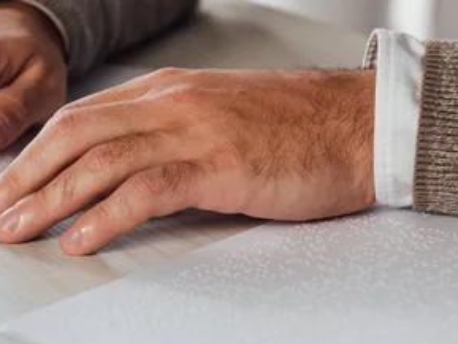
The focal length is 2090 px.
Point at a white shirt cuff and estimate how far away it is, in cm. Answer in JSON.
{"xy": [395, 113], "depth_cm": 100.2}
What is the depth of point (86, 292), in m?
0.902
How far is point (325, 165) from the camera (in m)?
0.986
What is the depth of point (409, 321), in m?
0.867
